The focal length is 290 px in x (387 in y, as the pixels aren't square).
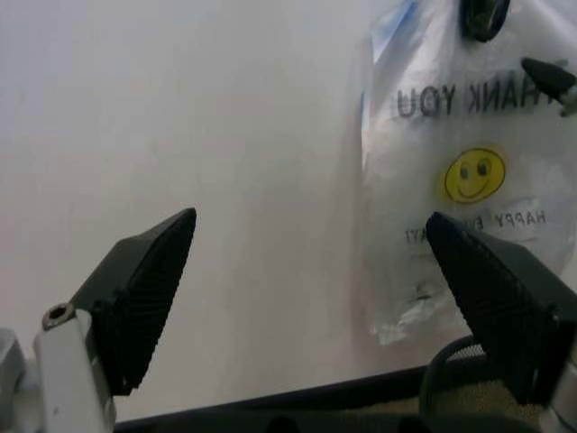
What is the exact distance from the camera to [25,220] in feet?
1.383

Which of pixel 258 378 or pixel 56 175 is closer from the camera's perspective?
pixel 56 175

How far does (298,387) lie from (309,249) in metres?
0.214

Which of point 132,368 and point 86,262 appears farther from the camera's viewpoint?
point 86,262

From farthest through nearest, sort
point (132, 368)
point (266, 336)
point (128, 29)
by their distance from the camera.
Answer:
point (266, 336), point (128, 29), point (132, 368)

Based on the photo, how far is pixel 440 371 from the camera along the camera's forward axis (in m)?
0.563

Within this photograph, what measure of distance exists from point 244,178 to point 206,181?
57 mm

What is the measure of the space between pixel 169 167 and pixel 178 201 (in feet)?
0.131

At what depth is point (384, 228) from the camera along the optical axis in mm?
421

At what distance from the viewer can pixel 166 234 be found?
0.324 ft

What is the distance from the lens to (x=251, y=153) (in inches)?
17.04

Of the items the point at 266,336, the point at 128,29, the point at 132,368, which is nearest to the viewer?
the point at 132,368

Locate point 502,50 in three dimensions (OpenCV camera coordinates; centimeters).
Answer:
(29.8, -17.5, 40.2)

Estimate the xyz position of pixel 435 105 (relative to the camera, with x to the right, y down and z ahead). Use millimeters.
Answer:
(204, -117, 400)

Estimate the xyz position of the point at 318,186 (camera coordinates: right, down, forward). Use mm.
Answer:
(50, -38, 457)

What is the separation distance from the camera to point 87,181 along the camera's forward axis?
41.7 centimetres

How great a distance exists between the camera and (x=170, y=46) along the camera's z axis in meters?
0.385

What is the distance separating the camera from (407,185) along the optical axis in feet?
1.357

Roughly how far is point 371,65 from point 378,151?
0.283 ft

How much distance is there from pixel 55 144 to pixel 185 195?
0.177 metres

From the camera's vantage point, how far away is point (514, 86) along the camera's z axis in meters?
0.413

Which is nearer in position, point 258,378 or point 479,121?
point 479,121

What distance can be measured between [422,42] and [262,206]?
0.909 ft
